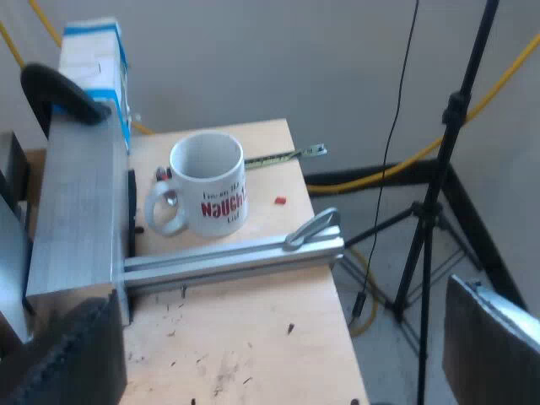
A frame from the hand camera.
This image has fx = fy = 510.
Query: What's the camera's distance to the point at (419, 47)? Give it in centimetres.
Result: It's roughly 121.7 centimetres from the lens.
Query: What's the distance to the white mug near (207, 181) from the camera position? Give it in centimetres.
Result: I'd estimate 53.7 centimetres.
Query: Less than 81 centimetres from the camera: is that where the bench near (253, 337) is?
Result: yes
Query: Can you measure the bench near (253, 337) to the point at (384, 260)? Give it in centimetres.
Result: 95.7 centimetres
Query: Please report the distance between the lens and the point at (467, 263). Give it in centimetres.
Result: It's 141.0 centimetres away.
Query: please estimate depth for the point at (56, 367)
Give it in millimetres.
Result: Around 75 millimetres.
